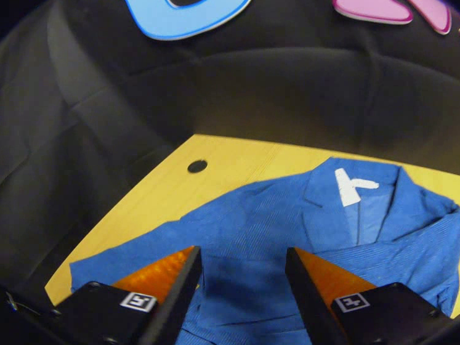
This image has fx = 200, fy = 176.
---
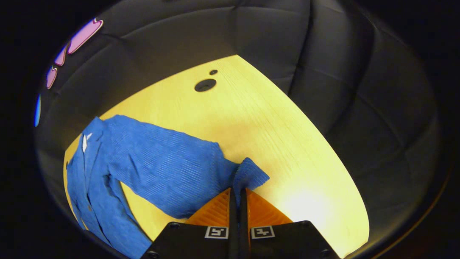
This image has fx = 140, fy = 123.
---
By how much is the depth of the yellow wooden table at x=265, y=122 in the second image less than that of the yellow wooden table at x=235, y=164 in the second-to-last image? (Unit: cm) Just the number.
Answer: 23
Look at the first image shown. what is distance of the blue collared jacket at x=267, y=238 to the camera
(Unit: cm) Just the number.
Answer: 24
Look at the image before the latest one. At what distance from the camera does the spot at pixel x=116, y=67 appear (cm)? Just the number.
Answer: 45
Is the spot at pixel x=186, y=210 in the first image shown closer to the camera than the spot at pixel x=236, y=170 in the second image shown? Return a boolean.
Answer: false
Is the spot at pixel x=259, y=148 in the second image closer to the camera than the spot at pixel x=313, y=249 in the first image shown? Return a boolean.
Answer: true
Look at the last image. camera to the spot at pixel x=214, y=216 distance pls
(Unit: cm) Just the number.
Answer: 8
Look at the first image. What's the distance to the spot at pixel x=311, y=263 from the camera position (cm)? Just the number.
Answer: 11
